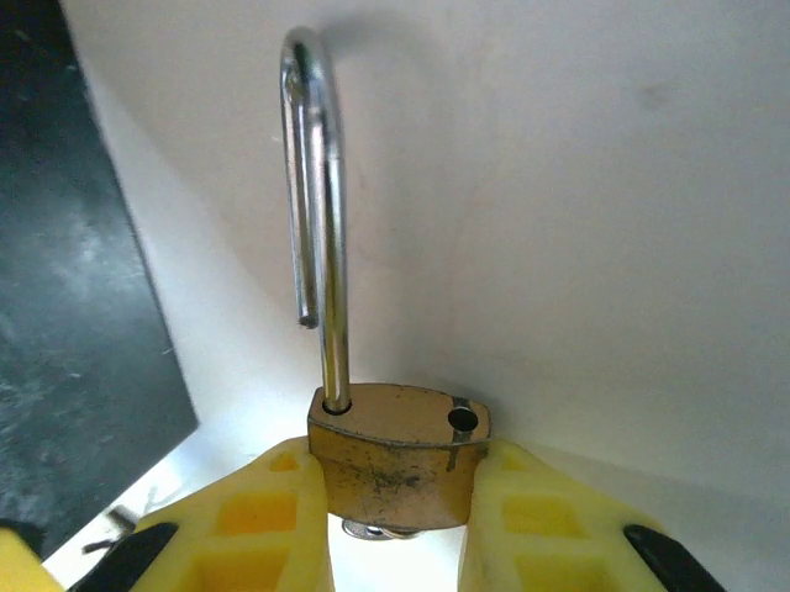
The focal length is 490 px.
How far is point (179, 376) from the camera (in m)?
0.17
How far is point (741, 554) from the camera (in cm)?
7.4
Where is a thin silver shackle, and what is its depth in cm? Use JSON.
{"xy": [309, 99], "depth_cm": 6.2}
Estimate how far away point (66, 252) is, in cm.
12.2
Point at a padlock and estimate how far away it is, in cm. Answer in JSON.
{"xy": [399, 450], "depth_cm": 7.7}
